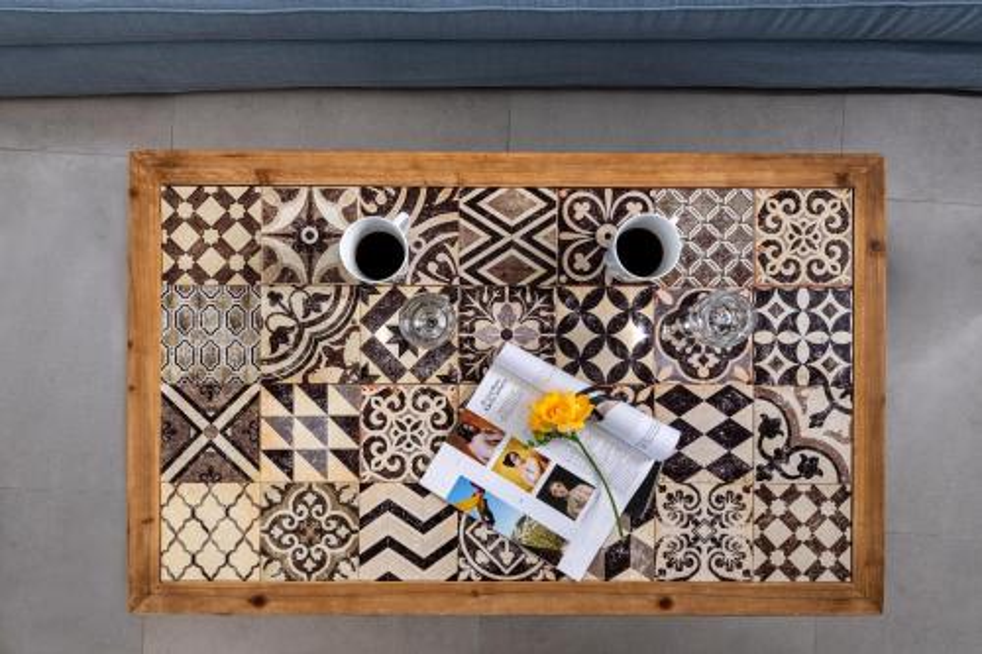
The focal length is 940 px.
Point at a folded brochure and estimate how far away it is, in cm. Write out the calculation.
Location: (546, 472)
Opposite edges: (448, 438), (649, 491)
Size in pixels = sqrt((649 - 448)^2 + (491 - 438)^2) = 208 px
Actual size: about 31.1 cm
Depth = focal length * actual size / size in pixels = 940 * 31.1 / 208 = 140.5 cm
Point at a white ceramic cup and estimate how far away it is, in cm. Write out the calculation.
Location: (658, 232)
Opposite edges: (607, 270), (676, 228)
Size in pixels = sqrt((676 - 607)^2 + (270 - 228)^2) = 81 px
Actual size: about 11.3 cm
Depth = focal length * actual size / size in pixels = 940 * 11.3 / 81 = 131.1 cm
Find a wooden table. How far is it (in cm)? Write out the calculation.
Location: (517, 264)
Opposite edges: (128, 387), (882, 376)
Size in pixels = sqrt((882 - 128)^2 + (387 - 376)^2) = 754 px
Actual size: about 115.5 cm
Depth = focal length * actual size / size in pixels = 940 * 115.5 / 754 = 144.0 cm
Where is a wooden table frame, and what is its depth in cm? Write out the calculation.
Location: (497, 594)
Opposite edges: (132, 376), (880, 393)
Size in pixels = sqrt((880 - 132)^2 + (393 - 376)^2) = 748 px
Actual size: about 113.6 cm
Depth = focal length * actual size / size in pixels = 940 * 113.6 / 748 = 142.8 cm
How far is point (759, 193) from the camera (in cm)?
145.0
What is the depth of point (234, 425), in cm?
144.3
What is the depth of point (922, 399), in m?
1.921
